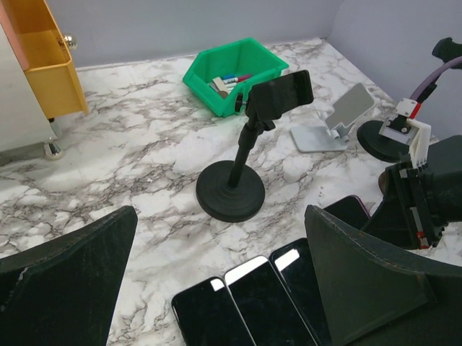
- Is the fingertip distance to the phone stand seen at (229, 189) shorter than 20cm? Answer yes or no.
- no
